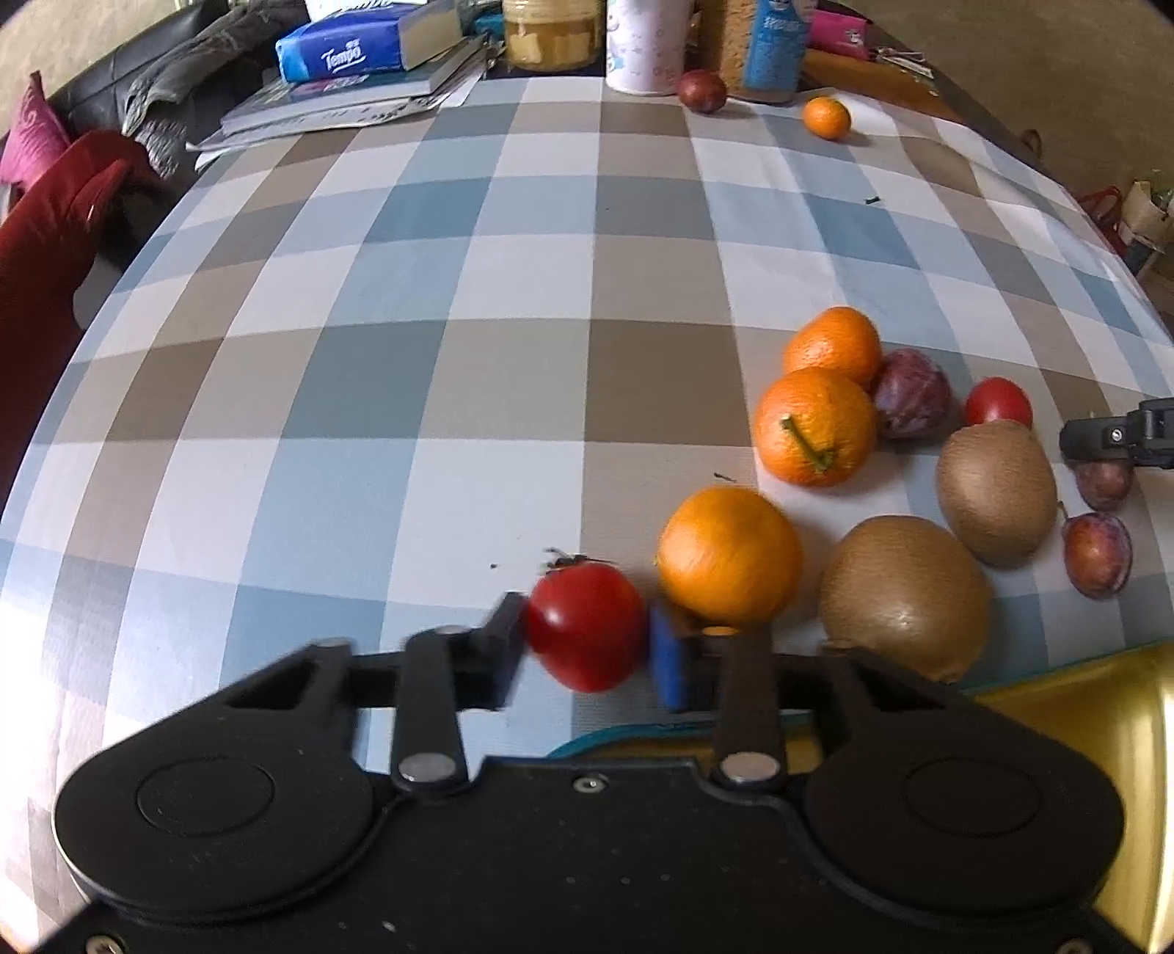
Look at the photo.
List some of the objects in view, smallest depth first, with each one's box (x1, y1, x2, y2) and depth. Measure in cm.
brown kiwi: [819, 515, 992, 681]; 12.7 cm
brown kiwi: [936, 420, 1057, 568]; 15.0 cm
purple plum: [873, 348, 952, 439]; 18.1 cm
white patterned cup: [605, 0, 692, 95]; 31.8 cm
blue tissue pack: [276, 0, 462, 83]; 33.3 cm
glass jar: [503, 0, 602, 72]; 35.4 cm
magazine: [221, 37, 484, 134]; 36.8 cm
magazine: [187, 51, 486, 170]; 37.5 cm

